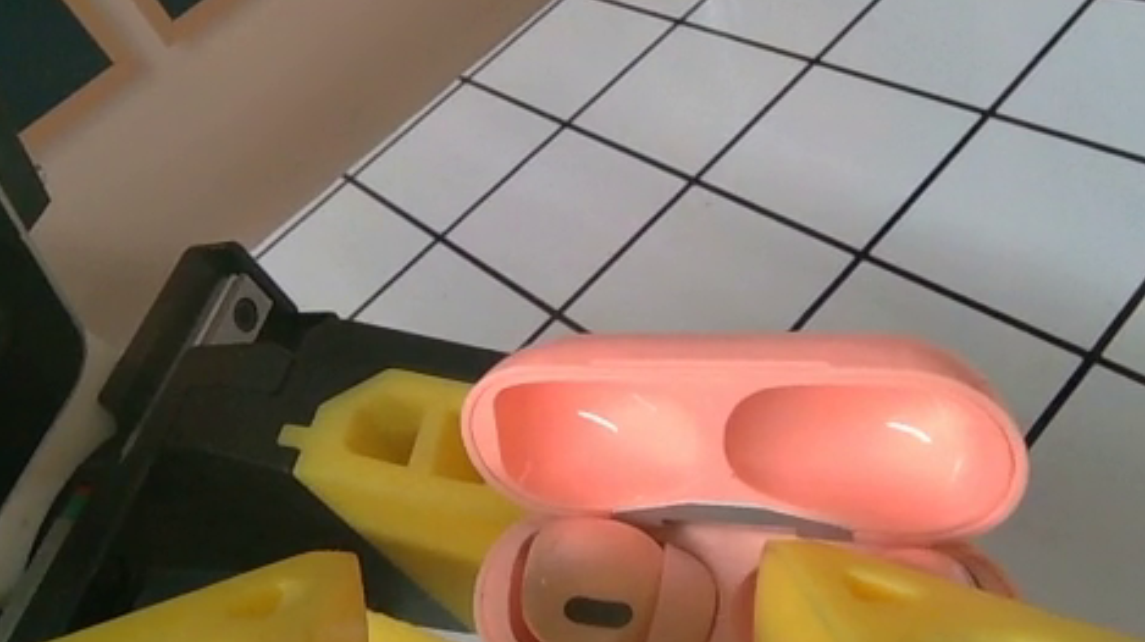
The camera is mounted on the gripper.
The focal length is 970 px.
**Question:** Moving straight from the camera at a steady speed, which of the tile at pixel (1041, 225) or the earbud at pixel (606, 596) would be reached later?
(A) the earbud
(B) the tile
**Answer:** B

**Question:** From the camera's view, can you rule out the earbud at pixel (606, 596) being to the left of the tile at pixel (1041, 225)?
(A) no
(B) yes
**Answer:** A

**Question:** A hand reaching in from which edge of the photo is less likely to knock the tile at pixel (1041, 225), right or left?
(A) right
(B) left
**Answer:** B

**Question:** Would the earbud at pixel (606, 596) need a longer hook than the tile at pixel (1041, 225) to pull it in to the camera?
(A) no
(B) yes
**Answer:** A

**Question:** After rotating the image 180 degrees, is the earbud at pixel (606, 596) on the right or left of the lid at pixel (858, 438)?
(A) left
(B) right
**Answer:** B

**Question:** Would someone be mistaken to describe the earbud at pixel (606, 596) as smaller than the tile at pixel (1041, 225)?
(A) yes
(B) no
**Answer:** B

